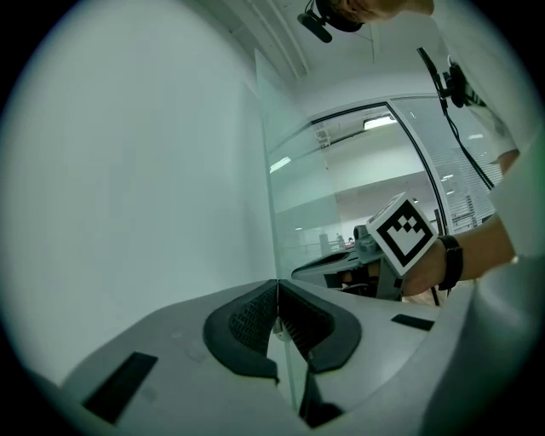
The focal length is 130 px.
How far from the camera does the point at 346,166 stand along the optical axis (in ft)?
8.60

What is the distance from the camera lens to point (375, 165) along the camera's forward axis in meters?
2.29

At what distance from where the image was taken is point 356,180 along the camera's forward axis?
249.2 cm

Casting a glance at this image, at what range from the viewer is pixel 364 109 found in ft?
3.06

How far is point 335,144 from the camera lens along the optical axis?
109.25 inches

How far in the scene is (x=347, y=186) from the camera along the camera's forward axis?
2580 millimetres

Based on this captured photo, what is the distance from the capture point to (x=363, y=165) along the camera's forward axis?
7.954 ft

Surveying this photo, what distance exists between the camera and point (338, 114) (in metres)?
1.05

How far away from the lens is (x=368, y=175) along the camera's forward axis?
7.765 feet
